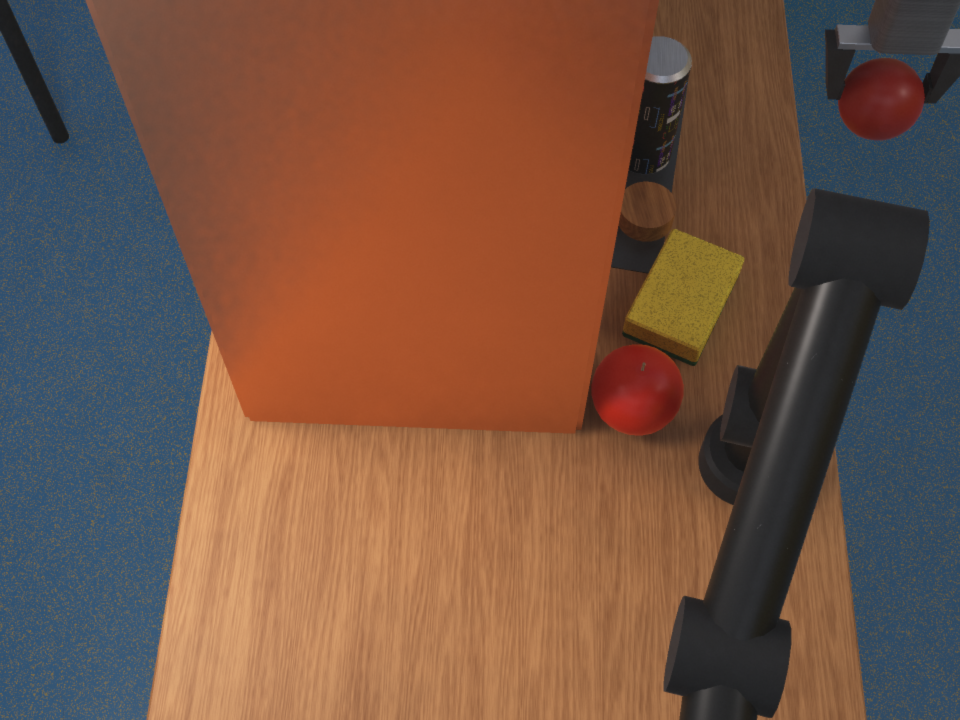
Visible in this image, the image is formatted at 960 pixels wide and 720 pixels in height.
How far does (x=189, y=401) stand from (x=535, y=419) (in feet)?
3.053

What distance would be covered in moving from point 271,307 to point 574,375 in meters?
0.234

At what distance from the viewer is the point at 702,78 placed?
3.908ft

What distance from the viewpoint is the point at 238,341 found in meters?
0.887

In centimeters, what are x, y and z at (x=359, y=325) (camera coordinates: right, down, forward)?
(-8.6, -2.5, 85.9)

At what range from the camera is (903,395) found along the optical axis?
1.790 metres

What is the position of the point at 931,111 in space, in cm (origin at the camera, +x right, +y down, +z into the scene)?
(77.3, -42.5, 205.3)

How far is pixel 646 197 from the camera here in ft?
3.585

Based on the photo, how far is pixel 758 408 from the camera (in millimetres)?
862

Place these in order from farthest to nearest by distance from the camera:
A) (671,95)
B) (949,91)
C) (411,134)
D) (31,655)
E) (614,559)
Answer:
(949,91) > (31,655) > (671,95) > (614,559) > (411,134)

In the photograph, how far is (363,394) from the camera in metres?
0.954

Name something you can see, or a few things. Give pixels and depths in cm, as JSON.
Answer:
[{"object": "can", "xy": [660, 105], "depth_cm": 104.2}, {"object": "cylinder", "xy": [647, 211], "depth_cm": 108.5}]

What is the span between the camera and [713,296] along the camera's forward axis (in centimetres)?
103.4

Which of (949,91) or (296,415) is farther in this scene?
(949,91)

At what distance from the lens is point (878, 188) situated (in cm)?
197.4

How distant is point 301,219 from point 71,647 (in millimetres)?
1070

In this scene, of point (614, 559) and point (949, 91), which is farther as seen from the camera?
point (949, 91)

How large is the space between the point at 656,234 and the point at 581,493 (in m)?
0.260
